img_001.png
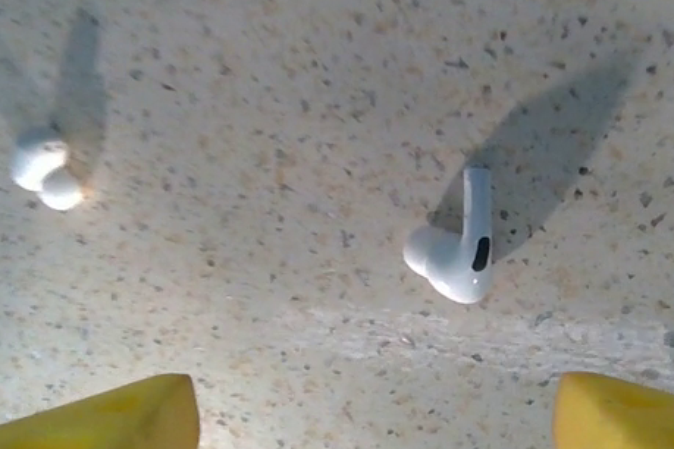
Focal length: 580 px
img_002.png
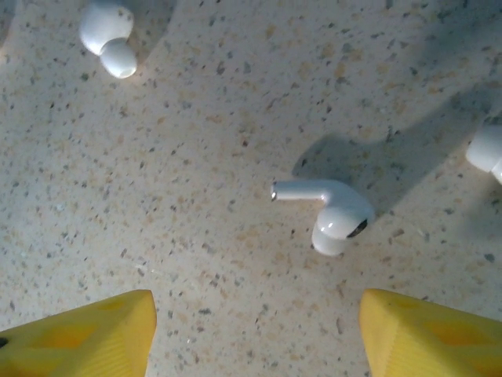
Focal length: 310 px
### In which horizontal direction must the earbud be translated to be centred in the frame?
right

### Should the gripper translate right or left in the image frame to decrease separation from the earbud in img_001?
right

